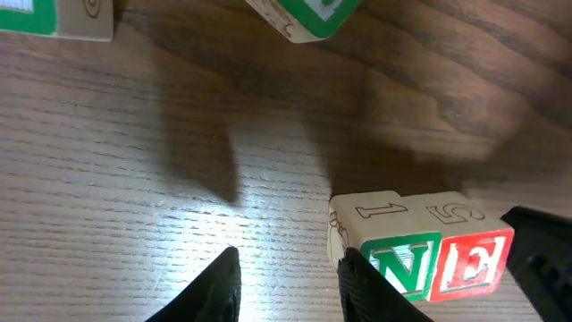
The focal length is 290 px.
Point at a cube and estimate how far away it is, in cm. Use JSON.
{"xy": [477, 235], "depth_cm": 9.9}
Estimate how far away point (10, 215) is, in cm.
9.6
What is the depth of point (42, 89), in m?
0.085
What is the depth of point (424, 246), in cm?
9.7
